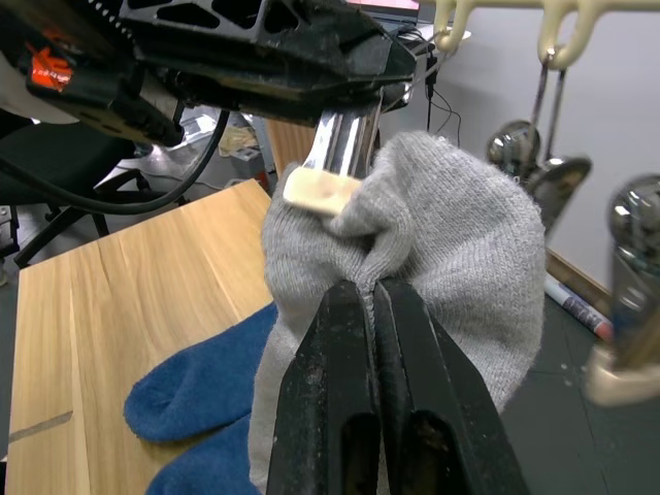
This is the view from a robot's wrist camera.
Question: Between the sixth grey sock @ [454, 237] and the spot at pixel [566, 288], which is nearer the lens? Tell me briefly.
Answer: The closer one is the sixth grey sock @ [454, 237].

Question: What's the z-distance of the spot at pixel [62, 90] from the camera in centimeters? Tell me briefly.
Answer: Approximately 10.4 cm.

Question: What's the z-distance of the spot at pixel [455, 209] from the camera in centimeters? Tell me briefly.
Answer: Roughly 9.6 cm.

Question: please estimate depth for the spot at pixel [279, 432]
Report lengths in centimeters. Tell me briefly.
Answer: Depth: 6.0 cm.

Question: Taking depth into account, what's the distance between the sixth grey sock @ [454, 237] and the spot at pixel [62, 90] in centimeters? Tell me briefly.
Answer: They're about 10.8 cm apart.

